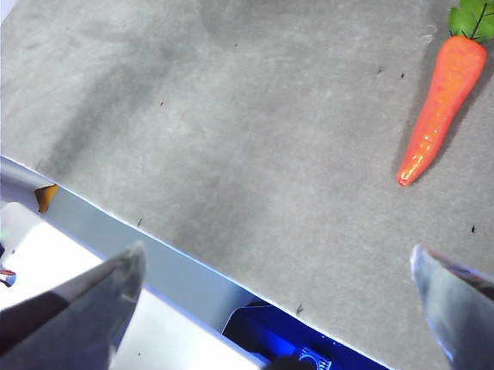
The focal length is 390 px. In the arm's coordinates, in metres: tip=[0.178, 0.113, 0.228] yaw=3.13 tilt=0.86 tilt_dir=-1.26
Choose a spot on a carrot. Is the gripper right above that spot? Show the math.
Carrot: pixel (480, 18)
Spot straight below the gripper: (370, 318)
Gap right in the image: about 0.120 m
Gap up in the image: about 0.233 m
Image right, in the arm's axes = (cos(yaw), sin(yaw)) = (cos(3.13), sin(3.13)) = (-1.000, 0.012)
Image up, in the arm's axes = (-sin(yaw), cos(yaw)) = (-0.012, -1.000)
Move = gap right * image right + gap up * image up = 0.120 * (-1.000, 0.012) + 0.233 * (-0.012, -1.000) = (-0.123, -0.232) m
New position = tip + move = (0.178, 0.113) + (-0.123, -0.232) = (0.055, -0.119) m
Distance to move = sqrt((-0.123)^2 + (-0.232)^2) = 0.263 m
Lined up (within 0.02 m)? 0.263 >= 0.02, so no
